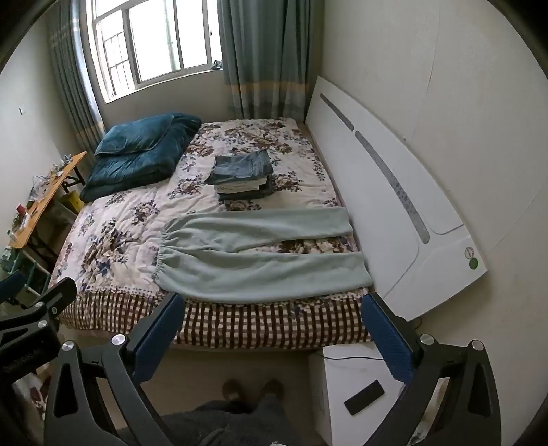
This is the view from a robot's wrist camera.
[INFO] sensor-to-point (x=112, y=155) distance: 1.152 metres
[INFO] sensor-to-point (x=376, y=187) distance: 0.811 metres
[INFO] sensor-to-point (x=290, y=319) distance: 0.678 metres
[INFO] sensor-to-point (x=287, y=401) distance: 0.812 metres
[INFO] sensor-to-point (x=339, y=352) distance: 0.642 metres
[INFO] sensor-to-point (x=194, y=207) distance: 1.018 metres
[INFO] Euclidean distance point (x=112, y=155) to point (x=339, y=352): 1.858 metres
[INFO] distance from point (x=297, y=214) to point (x=287, y=401): 0.969 metres
